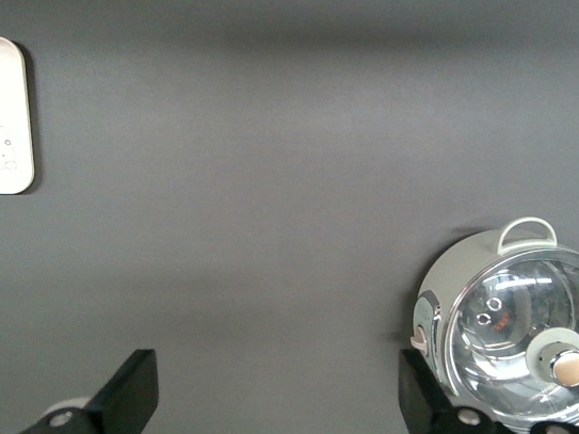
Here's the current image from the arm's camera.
camera-to-point at 95,206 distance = 25 inches
camera-to-point at 463,330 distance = 21 inches
camera-to-point at 417,35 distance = 23 inches
camera-to-point at 319,9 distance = 23 inches
camera-to-point at 204,375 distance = 26 inches
camera-to-point at 287,342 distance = 25 inches
